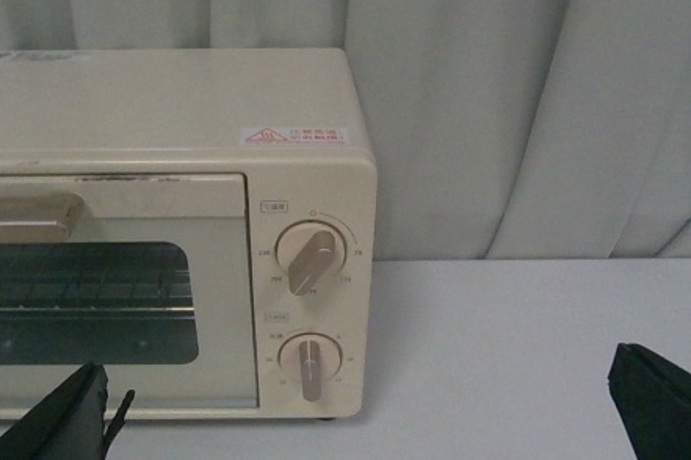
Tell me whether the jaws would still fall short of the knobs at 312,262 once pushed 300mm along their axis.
nope
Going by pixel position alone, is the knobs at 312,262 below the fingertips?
nope
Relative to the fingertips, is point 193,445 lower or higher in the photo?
lower
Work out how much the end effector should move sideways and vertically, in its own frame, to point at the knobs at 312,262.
5mm to the right, then 99mm down
